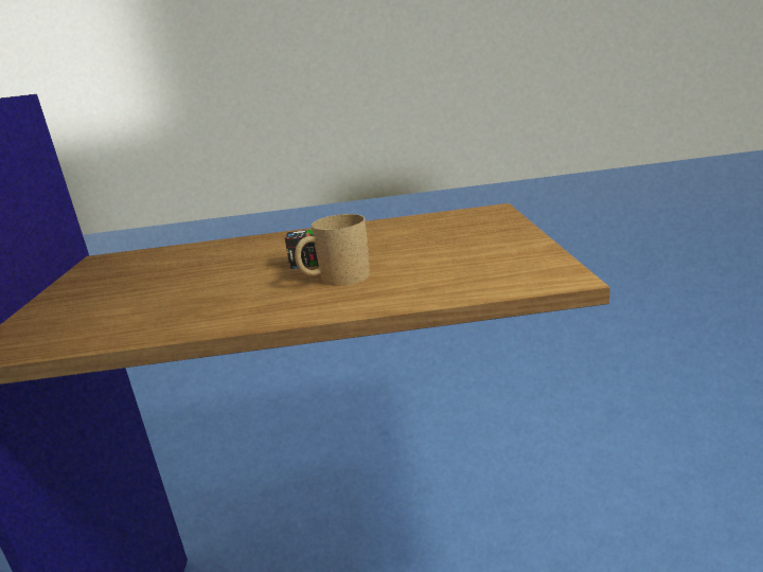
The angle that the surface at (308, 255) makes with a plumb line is 0 deg.
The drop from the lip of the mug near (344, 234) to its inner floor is 9.4 cm.
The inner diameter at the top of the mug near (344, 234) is 8.6 cm.
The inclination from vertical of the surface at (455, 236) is 90 deg.
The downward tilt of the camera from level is 22 deg.
